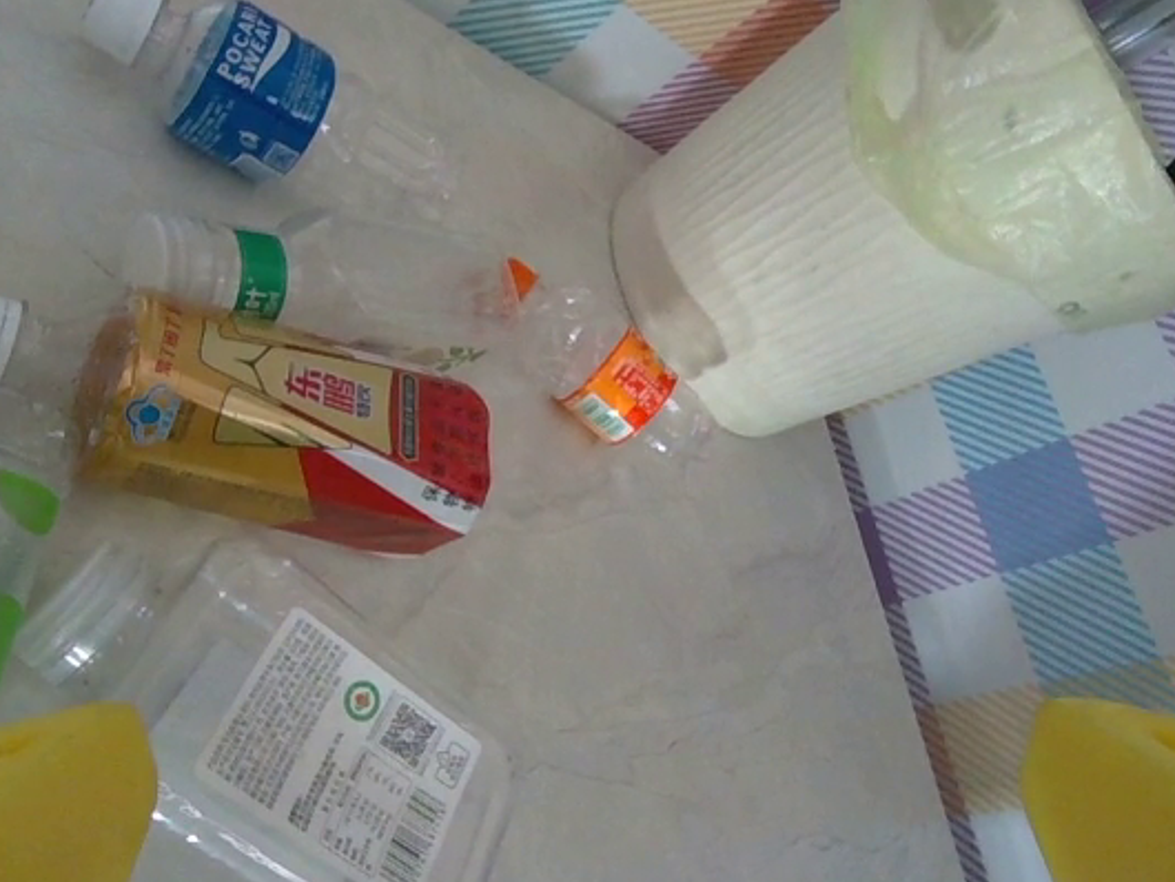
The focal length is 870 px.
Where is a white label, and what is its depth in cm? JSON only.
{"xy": [322, 747], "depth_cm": 26.5}
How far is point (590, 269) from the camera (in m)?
0.577
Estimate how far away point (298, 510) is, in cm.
30.6
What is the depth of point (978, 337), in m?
0.513
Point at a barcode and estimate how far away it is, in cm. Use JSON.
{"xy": [406, 854], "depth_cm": 26.9}
